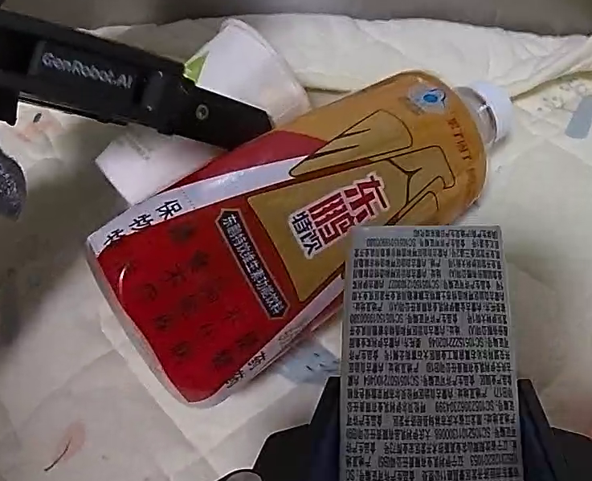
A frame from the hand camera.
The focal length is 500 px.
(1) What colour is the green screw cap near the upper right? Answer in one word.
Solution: White
(2) Which one is deeper in the image, the spot at column 198, row 18 or the spot at column 230, row 135? Answer in a sentence.
Solution: From the camera's viewpoint, the farther of the spot at column 230, row 135 and the spot at column 198, row 18 is the spot at column 198, row 18.
(3) Measure the amber drink bottle at column 299, row 237 to the grey printed carton at column 431, row 446, straight line. Use cm. Answer in a sentence.
Solution: The straight-line distance between the amber drink bottle at column 299, row 237 and the grey printed carton at column 431, row 446 is 7.5 cm.
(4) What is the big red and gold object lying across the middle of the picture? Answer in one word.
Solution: Bottle
(5) I want the one farther from the camera, the spot at column 126, row 385 or the spot at column 398, row 189. Answer in a sentence.
Solution: Of the spot at column 126, row 385 and the spot at column 398, row 189, the one sitting further away is the spot at column 126, row 385.
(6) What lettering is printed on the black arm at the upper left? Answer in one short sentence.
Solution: The lettering reads GenRobot.AI.
(7) how much further is the amber drink bottle at column 299, row 237 than the grey printed carton at column 431, row 446 from the cam
Use cm. Answer in a sentence.
Solution: From the camera, the amber drink bottle at column 299, row 237 is more distant than the grey printed carton at column 431, row 446 by 5.5 cm.
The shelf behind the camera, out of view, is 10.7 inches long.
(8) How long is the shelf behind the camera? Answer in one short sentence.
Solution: The shelf is 10.7 inches long.
